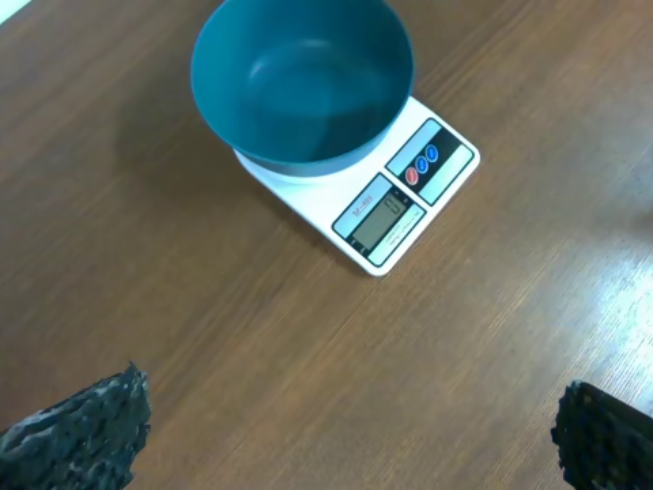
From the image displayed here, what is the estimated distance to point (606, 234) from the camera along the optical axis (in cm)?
38.5

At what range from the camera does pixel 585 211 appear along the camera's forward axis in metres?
0.392

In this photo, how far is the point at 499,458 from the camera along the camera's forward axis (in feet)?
1.126

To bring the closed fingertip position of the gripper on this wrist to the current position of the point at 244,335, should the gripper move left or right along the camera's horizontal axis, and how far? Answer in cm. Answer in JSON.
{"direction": "left", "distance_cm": 7.6}

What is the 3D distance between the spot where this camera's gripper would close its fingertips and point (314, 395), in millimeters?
287

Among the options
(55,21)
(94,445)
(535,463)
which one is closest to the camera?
(94,445)

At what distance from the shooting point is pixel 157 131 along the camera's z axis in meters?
0.445

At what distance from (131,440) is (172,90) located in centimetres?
42.8

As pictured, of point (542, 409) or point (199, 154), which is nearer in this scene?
point (542, 409)

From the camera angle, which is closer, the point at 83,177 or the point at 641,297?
the point at 641,297

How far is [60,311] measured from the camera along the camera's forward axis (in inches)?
15.88

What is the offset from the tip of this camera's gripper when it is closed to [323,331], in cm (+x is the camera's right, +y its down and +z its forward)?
(-0.9, 4.0, 28.5)

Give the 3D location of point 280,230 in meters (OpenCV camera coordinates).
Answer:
(-0.040, -0.013, 0.407)

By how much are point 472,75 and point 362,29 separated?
136 millimetres

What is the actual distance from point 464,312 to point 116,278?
309mm

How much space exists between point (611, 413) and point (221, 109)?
34.4cm

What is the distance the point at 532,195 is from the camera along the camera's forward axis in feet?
1.311

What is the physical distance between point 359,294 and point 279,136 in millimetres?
155

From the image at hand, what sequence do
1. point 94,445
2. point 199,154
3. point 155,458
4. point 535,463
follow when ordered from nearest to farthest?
point 94,445, point 535,463, point 155,458, point 199,154

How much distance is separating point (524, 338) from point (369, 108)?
0.789 feet

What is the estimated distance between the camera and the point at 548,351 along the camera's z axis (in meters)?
0.362

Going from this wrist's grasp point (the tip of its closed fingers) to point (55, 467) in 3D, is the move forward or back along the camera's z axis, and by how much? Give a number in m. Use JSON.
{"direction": "back", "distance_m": 0.023}

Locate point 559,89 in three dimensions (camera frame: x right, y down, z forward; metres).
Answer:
(0.236, -0.157, 0.426)

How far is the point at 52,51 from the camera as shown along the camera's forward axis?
1.573 feet

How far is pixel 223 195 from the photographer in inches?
16.59

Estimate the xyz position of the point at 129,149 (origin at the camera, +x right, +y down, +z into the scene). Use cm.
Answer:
(-18.9, -9.3, 44.1)

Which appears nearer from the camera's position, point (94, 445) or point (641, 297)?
point (94, 445)
